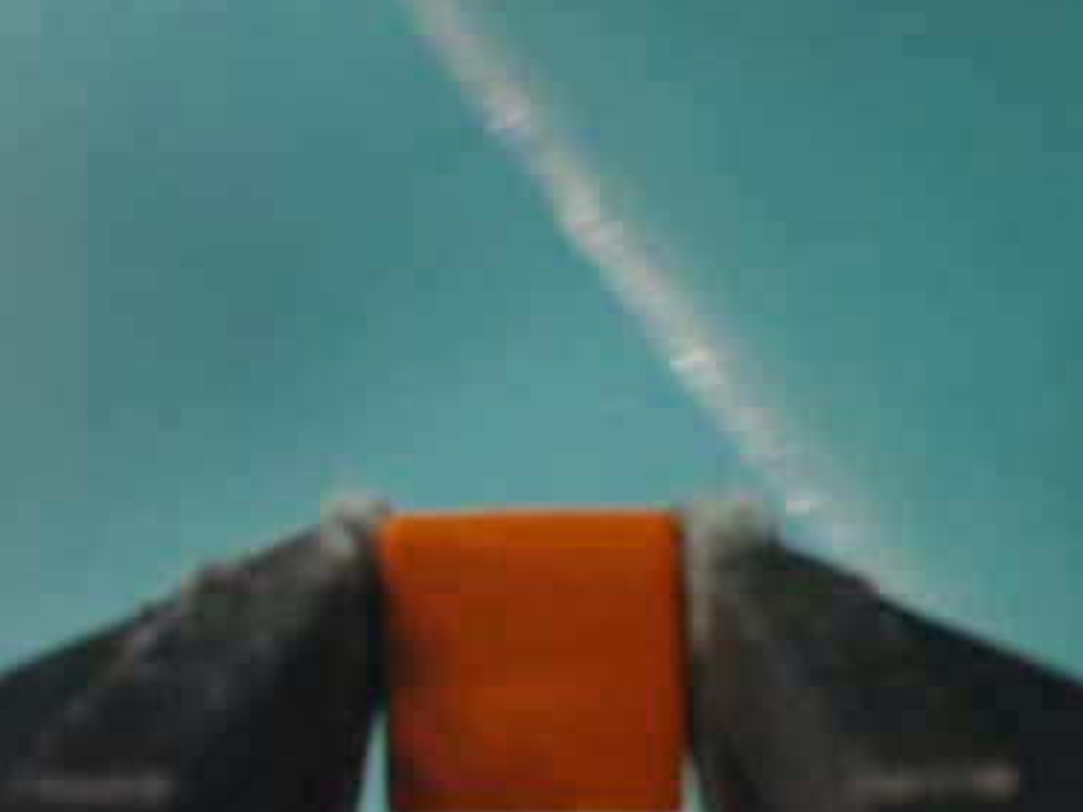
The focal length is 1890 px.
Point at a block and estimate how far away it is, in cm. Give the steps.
Pixel: (528, 662)
Edges: (388, 665), (682, 665)
Size in pixels = 682 − 388 = 294 px
Real size ≈ 2.3 cm
Distance from the camera = focal length × real size ÷ size in pixels = 1890 × 2.3 ÷ 294 = 14.8 cm
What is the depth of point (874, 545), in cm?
31.2
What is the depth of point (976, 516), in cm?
30.8
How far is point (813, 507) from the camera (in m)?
0.314
